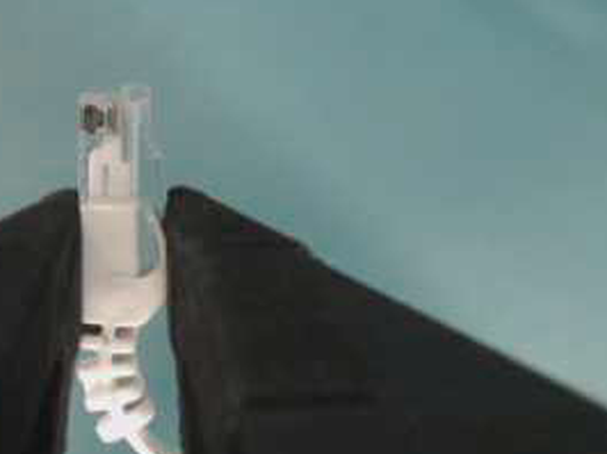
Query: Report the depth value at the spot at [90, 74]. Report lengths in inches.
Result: 9.5in
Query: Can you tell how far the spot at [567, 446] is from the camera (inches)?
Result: 3.3in
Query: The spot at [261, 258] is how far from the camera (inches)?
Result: 4.7in
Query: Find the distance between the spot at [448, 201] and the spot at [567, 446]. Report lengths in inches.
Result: 5.9in
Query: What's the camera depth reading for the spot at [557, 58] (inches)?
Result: 8.9in
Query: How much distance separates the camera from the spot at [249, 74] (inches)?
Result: 9.3in
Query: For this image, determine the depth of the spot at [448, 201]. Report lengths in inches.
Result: 9.2in
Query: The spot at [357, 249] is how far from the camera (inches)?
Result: 9.4in
